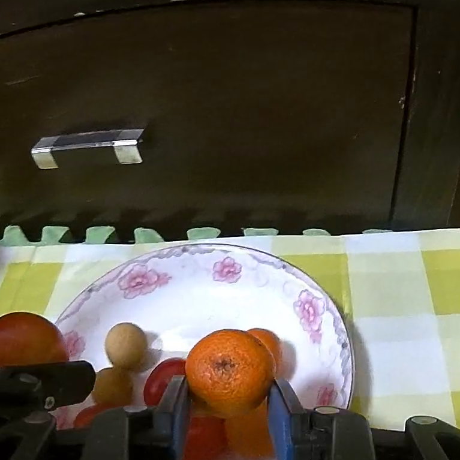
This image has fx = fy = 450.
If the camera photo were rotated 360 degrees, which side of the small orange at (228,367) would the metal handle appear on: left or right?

Left.

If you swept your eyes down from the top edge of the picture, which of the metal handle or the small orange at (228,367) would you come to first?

The metal handle.

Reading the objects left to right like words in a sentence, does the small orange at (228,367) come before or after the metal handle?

After.

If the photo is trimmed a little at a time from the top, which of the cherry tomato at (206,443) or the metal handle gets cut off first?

The metal handle.

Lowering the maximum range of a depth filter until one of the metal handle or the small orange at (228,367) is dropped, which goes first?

The metal handle.

